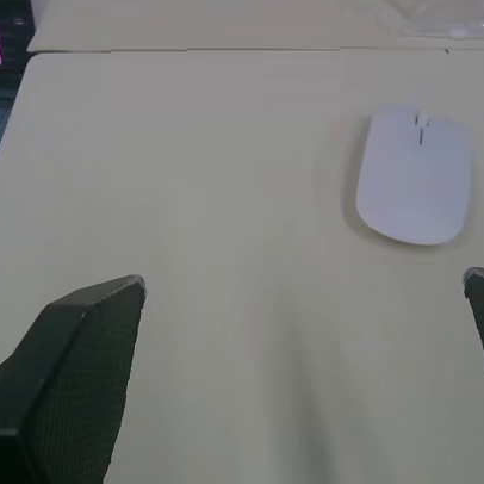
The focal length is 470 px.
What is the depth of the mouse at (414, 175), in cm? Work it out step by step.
Physical size ≈ 5.8 cm
Endpoints: (361, 165), (469, 187)
Size in the image = √((469 - 361)² + (187 - 165)²) = 110 px
Distance = focal length × physical size / size in the image = 470 × 5.8 / 110 = 24.8 cm
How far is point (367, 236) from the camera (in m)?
0.228
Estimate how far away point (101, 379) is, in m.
0.076
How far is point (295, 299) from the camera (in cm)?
20.1
